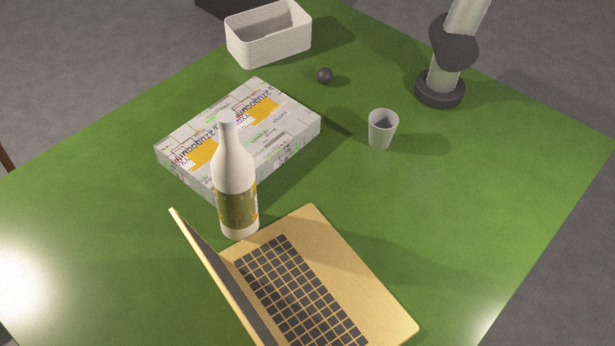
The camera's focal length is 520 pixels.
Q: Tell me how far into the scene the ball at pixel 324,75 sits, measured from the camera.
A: 50.4 inches
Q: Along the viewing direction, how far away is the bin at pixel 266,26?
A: 56.4 inches
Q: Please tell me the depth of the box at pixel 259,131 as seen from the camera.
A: 44.4 inches
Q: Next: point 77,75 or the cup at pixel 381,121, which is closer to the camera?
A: the cup at pixel 381,121
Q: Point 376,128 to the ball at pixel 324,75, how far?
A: 9.6 inches
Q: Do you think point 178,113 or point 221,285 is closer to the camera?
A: point 221,285
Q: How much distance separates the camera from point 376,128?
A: 43.9 inches
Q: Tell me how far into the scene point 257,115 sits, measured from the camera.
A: 45.6 inches
